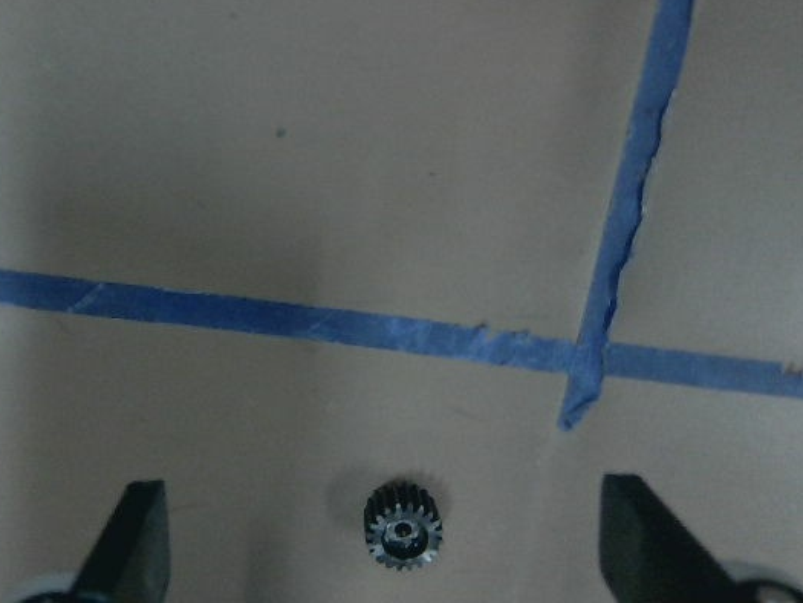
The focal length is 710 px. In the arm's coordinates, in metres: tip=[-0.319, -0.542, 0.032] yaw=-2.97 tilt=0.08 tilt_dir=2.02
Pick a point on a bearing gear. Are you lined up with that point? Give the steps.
Bearing gear: at (403, 525)
Spot straight below the gripper: (365, 412)
Error right in the image ≈ 0.010 m
Error up in the image ≈ -0.032 m
Image right, in the arm's axes = (cos(yaw), sin(yaw)) = (cos(-2.97), sin(-2.97)) = (-0.985, -0.171)
Image up, in the arm's axes = (-sin(yaw), cos(yaw)) = (0.171, -0.985)
Move = error right × image right + error up × image up = 0.010 × (-0.985, -0.171) + (-0.032) × (0.171, -0.985) = (-0.015, 0.030) m
Target = tip + move = (-0.319, -0.542) + (-0.015, 0.030) = (-0.334, -0.512) m
Distance to move = √((-0.015)² + 0.030²) = 0.034 m
Lined up (within 0.02 m)? 0.034 ≥ 0.02, so no
